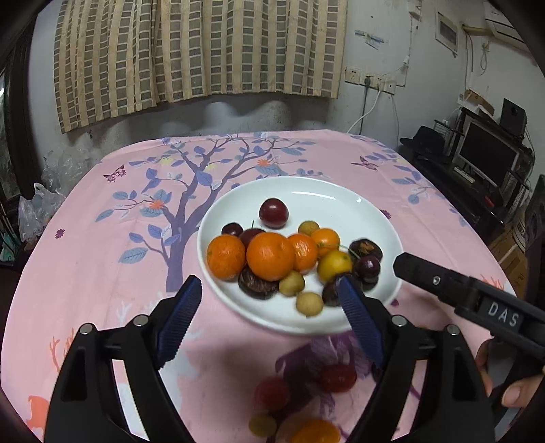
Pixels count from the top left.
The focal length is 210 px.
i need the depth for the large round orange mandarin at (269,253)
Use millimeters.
181 mm
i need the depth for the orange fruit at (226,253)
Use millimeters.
191 mm
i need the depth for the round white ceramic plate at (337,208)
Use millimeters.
318 mm
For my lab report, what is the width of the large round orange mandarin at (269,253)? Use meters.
0.045 m
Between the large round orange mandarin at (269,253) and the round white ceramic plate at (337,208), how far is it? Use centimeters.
18.0 cm
